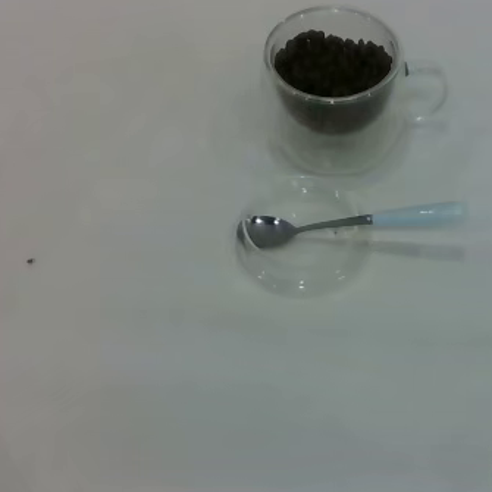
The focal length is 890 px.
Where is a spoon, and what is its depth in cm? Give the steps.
Pixel: (269, 232)
Edges: (237, 233), (462, 218)
Size in the image = √((462 − 237)² + (233 − 218)²) = 225 px
Actual size ≈ 15.0 cm
Depth = focal length × actual size ÷ size in the image = 890 × 15.0 ÷ 225 = 59.3 cm
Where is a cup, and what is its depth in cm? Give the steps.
Pixel: (328, 134)
Edges: (277, 27), (394, 144)
Size in the image = √((394 − 277)² + (144 − 27)²) = 165 px
Actual size ≈ 11.2 cm
Depth = focal length × actual size ÷ size in the image = 890 × 11.2 ÷ 165 = 60.4 cm
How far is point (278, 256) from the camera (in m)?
0.58
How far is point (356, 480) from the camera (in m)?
0.50
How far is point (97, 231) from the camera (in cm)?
58.2
